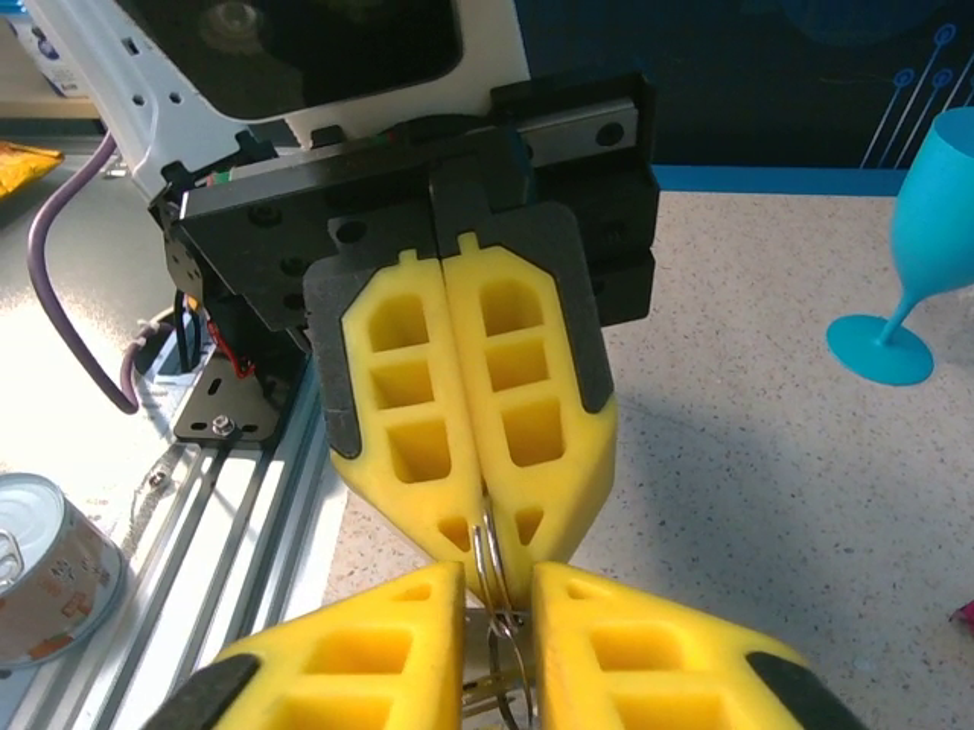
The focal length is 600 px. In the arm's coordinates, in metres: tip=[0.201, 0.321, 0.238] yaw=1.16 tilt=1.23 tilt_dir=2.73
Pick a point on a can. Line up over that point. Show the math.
Can: pixel (63, 571)
Where the gripper would land: (497, 600)
Offset right in the picture ≈ -0.202 m
Offset up in the picture ≈ 0.086 m
Picture right, in the arm's axes = (cos(yaw), sin(yaw)) = (cos(1.16), sin(1.16)) = (0.399, 0.917)
Picture up, in the arm's axes = (-sin(yaw), cos(yaw)) = (-0.917, 0.399)
Move = offset right × picture right + offset up × picture up = -0.202 × (0.399, 0.917) + 0.086 × (-0.917, 0.399) = (-0.159, -0.151) m
Goal = tip + move = (0.201, 0.321) + (-0.159, -0.151) = (0.042, 0.170) m
Distance to move = √((-0.159)² + (-0.151)²) = 0.219 m
Lined up already (within 0.02 m)? 0.219 ≥ 0.02, so no
